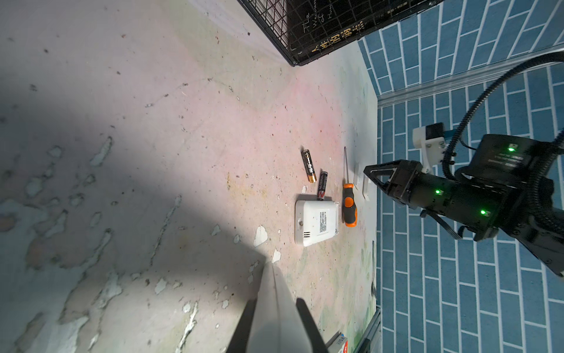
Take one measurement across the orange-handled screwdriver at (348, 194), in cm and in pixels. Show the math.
Actual size ≈ 15.2 cm
Edges: (344, 147), (351, 227)
Size in pixels = √((351 - 344)² + (227 - 147)²) = 80 px
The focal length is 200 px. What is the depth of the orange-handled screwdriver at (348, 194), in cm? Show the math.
Depth = focal length · actual size / size in pixels = 200 · 15.2 / 80 = 38.0 cm
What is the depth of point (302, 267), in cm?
26.2
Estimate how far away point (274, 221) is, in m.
0.213
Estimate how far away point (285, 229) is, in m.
0.230
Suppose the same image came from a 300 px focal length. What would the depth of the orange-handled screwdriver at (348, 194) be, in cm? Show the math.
Depth = focal length · actual size / size in pixels = 300 · 15.2 / 80 = 57.0 cm
